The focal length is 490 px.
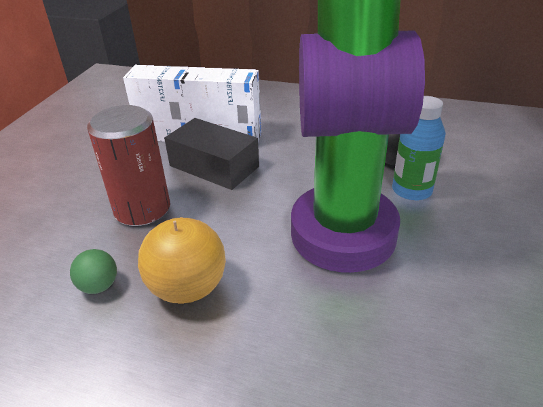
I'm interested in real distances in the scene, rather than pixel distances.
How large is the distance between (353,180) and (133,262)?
0.797 ft

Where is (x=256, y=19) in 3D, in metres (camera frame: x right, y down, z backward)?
(-0.029, -0.360, -0.953)

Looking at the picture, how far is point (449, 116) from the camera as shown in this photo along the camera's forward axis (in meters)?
0.727

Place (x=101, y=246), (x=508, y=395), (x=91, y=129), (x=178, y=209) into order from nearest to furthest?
(x=508, y=395), (x=91, y=129), (x=101, y=246), (x=178, y=209)

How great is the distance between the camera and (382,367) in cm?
40.4

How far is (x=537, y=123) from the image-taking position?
70.2cm

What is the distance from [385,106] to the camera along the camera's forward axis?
38.4cm

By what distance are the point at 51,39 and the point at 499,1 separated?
0.807 metres

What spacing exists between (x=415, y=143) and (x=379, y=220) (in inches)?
3.95

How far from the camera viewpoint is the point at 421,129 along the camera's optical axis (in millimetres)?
523

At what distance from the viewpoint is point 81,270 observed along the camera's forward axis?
1.476 feet

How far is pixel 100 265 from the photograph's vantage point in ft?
1.492

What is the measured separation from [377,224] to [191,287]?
19.5cm

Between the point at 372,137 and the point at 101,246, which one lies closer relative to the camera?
the point at 372,137

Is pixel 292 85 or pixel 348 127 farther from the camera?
pixel 292 85

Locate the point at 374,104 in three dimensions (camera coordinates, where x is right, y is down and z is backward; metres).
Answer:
(0.081, -0.078, -0.383)

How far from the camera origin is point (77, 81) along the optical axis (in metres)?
0.865
